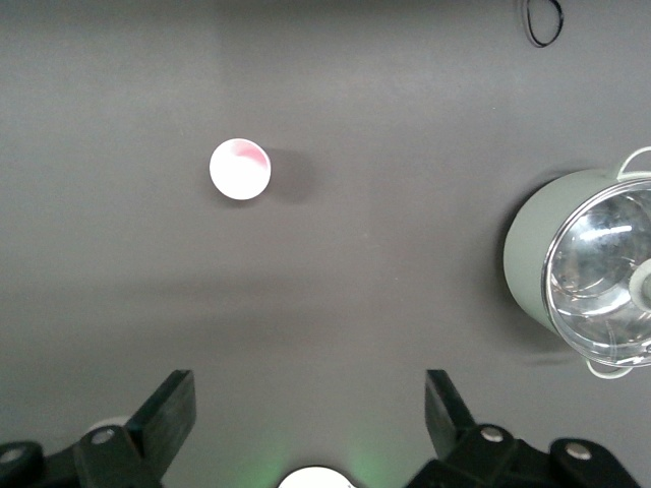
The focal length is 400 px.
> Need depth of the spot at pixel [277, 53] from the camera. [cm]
Approx. 54.7 cm.
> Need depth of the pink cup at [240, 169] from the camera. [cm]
Approx. 54.8 cm.
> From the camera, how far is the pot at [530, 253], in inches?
Approx. 20.6 in.
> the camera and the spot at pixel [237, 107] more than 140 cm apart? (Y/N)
N.
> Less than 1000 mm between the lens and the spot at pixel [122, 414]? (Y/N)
Y.
